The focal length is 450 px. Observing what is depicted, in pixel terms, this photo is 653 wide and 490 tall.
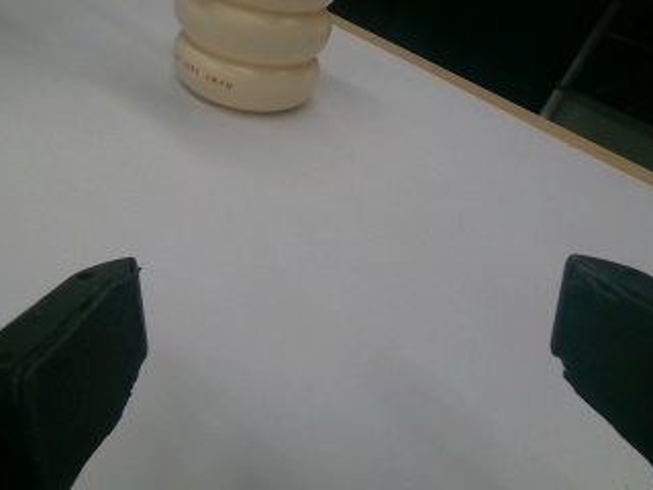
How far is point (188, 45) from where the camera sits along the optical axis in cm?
28.2

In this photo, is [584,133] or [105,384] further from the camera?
[584,133]

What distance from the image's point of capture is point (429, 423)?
0.539ft

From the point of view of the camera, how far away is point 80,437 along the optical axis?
0.218ft

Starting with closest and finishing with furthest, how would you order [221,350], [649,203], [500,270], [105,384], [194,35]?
[105,384] → [221,350] → [500,270] → [194,35] → [649,203]

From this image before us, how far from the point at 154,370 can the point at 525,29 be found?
176.7 cm

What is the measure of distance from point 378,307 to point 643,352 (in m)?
0.132

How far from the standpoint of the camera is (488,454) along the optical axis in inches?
6.35

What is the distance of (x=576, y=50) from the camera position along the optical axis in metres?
1.487

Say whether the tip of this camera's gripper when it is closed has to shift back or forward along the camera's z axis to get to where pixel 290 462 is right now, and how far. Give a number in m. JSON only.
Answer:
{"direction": "forward", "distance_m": 0.029}

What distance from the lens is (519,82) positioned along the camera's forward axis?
1633 millimetres

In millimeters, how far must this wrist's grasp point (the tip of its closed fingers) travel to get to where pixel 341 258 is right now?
105

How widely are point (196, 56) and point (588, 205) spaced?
11.38 inches

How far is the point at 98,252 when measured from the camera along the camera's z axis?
0.182m

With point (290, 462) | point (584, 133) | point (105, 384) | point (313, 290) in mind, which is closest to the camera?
point (105, 384)

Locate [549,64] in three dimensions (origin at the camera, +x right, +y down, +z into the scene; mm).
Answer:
(770, -623, 1552)

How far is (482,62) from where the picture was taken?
1.673 metres

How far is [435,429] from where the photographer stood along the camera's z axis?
0.535 feet

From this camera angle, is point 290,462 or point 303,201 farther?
point 303,201

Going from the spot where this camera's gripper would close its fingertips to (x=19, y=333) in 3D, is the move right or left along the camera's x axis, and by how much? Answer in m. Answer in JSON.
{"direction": "left", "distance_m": 0.049}

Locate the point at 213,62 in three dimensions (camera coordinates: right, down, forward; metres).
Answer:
(-0.071, -0.115, 0.276)

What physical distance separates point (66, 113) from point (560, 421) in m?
0.290

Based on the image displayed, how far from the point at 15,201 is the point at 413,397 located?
189 mm

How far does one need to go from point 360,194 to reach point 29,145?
0.177 m

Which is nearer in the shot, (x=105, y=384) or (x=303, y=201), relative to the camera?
(x=105, y=384)

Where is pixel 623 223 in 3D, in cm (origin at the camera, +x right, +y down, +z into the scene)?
(20.7, -1.5, 31.6)

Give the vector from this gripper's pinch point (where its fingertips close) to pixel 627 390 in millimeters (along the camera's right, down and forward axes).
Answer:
(46, 18, -37)
